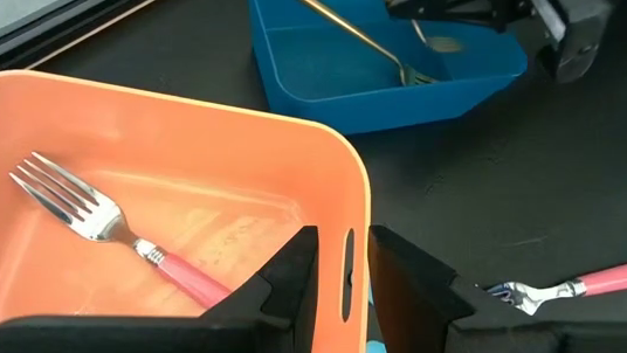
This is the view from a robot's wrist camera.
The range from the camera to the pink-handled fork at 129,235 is 23 cm.
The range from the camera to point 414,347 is 7 cm.
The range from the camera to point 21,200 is 22 cm.
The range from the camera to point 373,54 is 33 cm.
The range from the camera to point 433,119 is 31 cm.
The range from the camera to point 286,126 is 20 cm.
